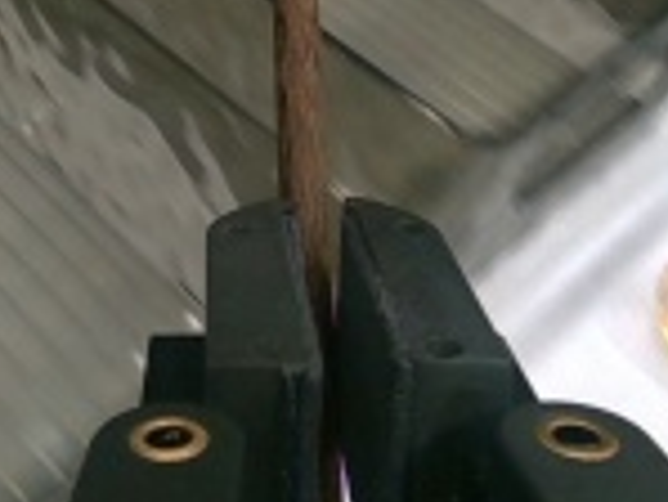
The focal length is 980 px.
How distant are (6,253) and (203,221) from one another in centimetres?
6.3

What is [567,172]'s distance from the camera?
29.9cm

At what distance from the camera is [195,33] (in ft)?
0.87

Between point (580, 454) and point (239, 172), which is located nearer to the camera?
point (580, 454)

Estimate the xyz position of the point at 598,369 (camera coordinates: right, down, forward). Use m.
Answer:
(0.074, 0.033, 0.287)

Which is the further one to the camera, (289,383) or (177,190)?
(177,190)

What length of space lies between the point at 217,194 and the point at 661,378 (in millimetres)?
143

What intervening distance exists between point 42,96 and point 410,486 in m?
0.22

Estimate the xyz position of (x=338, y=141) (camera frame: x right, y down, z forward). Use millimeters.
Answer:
(0, -28, 248)

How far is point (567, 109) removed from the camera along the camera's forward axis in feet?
0.79

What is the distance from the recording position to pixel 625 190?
336 mm

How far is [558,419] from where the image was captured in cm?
7.5

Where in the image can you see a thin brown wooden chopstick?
[302,20]

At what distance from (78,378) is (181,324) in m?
0.03

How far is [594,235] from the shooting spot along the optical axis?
320mm

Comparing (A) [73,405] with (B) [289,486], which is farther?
(A) [73,405]

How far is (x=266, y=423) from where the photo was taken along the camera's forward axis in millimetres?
77

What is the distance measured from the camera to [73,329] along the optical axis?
253mm
